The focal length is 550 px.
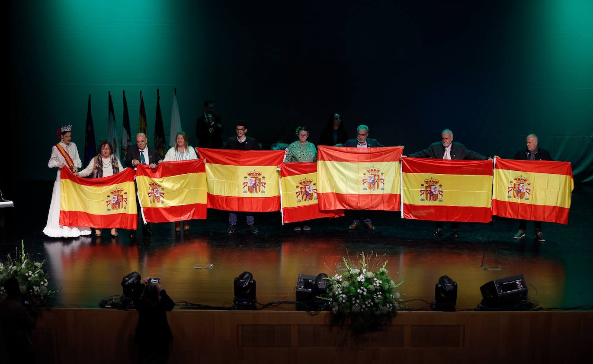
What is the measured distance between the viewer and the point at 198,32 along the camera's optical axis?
1173cm

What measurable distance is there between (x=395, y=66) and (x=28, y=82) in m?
8.27

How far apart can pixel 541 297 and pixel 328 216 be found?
3.40 m

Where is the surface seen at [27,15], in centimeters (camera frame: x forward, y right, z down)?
(1227, -600, -371)

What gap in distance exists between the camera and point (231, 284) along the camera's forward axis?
6.01m

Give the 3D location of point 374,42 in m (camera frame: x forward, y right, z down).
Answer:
(11.49, 1.64, -2.92)

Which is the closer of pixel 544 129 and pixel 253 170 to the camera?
pixel 253 170

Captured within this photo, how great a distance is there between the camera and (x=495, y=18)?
11.5 meters

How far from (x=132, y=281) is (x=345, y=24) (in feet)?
25.9

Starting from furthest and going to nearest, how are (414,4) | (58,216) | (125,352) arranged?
(414,4) > (58,216) > (125,352)

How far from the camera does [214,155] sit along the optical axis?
8.16 m

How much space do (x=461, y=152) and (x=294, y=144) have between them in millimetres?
2472

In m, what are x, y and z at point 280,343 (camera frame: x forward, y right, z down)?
(5.18, -0.15, 1.52)

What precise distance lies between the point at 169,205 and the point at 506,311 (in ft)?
16.0

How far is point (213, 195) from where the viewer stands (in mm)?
8250

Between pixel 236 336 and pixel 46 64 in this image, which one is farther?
pixel 46 64

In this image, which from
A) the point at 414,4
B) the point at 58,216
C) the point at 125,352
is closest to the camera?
the point at 125,352

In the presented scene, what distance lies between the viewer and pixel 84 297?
18.4 feet

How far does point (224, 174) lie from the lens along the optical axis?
323 inches

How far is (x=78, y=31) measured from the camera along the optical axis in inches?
478

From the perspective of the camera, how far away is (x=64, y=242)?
25.3 ft

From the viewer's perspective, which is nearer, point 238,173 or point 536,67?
point 238,173

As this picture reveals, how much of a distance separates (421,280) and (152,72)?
8.28 meters
